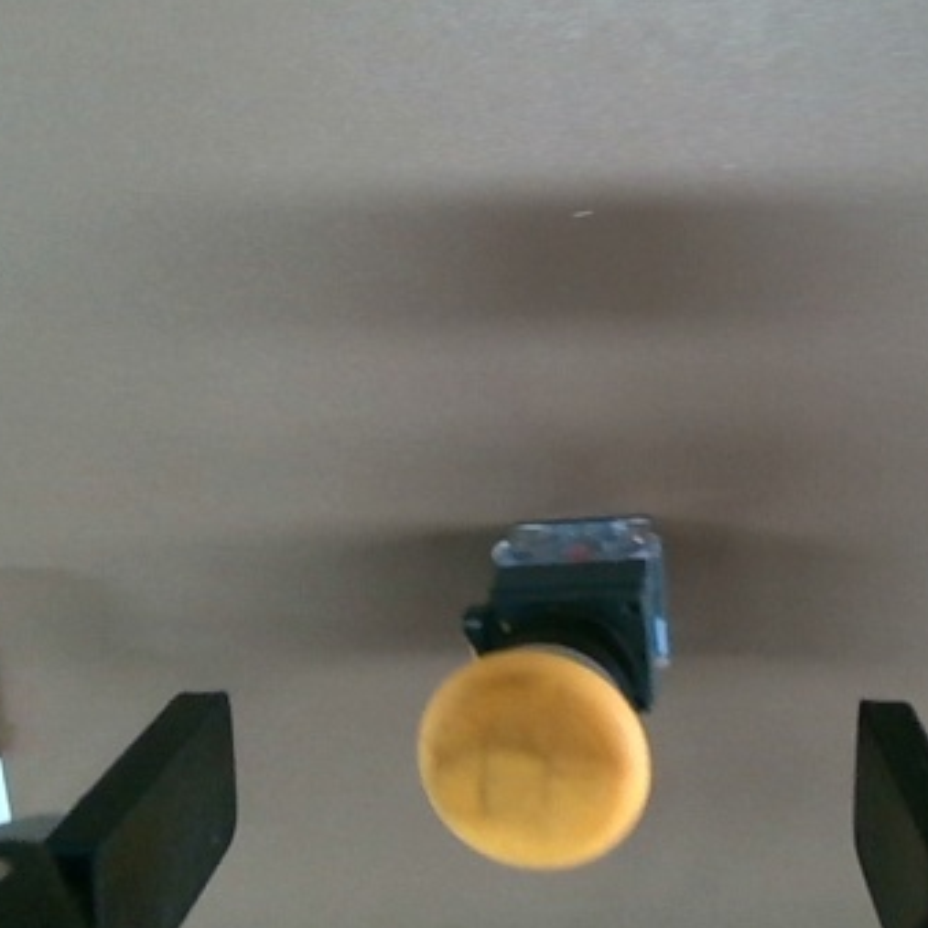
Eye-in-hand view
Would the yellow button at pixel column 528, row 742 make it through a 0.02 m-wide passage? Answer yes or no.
No

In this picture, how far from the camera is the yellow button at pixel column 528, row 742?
Approximately 17.2 cm.

